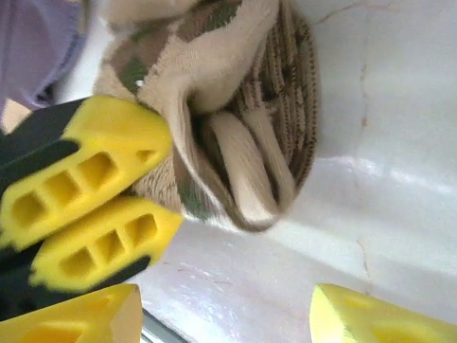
how much to move the arm left or right and up or down so it lines up with the purple sock at (20,32)
Options: 12.1 cm to the right, 4.7 cm up | 12.1 cm to the left, 4.7 cm up | 12.1 cm to the left, 4.7 cm down | 12.1 cm to the right, 4.7 cm down
-> 12.1 cm to the left, 4.7 cm up
Approach-axis distance from fingertips to the purple sock at (20,32), please.
Options: 16.0 cm | 23.8 cm
-> 16.0 cm
